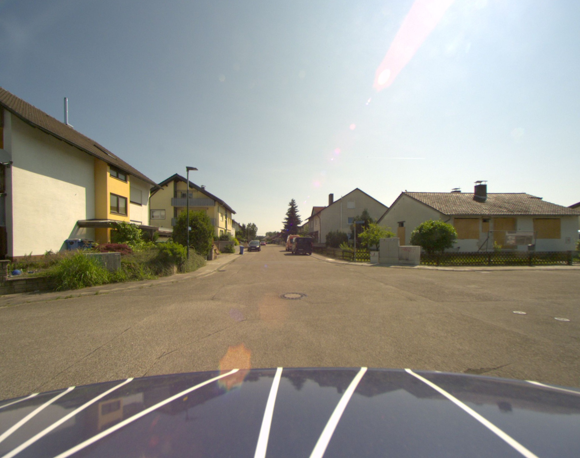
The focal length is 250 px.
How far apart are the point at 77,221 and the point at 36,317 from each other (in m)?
11.4

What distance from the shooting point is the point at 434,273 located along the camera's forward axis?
39.6ft

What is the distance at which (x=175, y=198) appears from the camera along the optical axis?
3409 cm

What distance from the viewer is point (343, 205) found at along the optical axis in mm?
42121

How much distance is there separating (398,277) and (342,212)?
31.9 meters

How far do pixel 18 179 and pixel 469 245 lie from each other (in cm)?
2784

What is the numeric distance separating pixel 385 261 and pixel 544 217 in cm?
1544

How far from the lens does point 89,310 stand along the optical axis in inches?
232

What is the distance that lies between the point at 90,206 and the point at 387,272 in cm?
1807

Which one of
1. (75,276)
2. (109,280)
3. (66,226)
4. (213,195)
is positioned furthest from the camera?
(213,195)

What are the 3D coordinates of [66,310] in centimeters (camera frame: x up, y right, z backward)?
(-204, -558, -587)

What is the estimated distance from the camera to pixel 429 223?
61.4 ft

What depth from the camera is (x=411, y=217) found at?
921 inches

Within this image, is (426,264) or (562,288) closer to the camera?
(562,288)

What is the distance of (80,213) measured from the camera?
14.5m

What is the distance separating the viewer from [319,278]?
10.6 m

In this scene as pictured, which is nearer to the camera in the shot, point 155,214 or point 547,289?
point 547,289

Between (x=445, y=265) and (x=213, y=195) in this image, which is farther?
(x=213, y=195)

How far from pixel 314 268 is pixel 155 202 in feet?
95.4

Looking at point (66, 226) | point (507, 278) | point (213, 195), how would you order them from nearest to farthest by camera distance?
1. point (507, 278)
2. point (66, 226)
3. point (213, 195)

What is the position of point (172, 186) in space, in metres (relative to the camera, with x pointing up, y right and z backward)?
(5.88, -16.43, -34.58)

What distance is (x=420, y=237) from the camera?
57.6 ft

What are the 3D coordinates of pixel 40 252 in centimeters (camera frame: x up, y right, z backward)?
(-116, -1235, -1179)
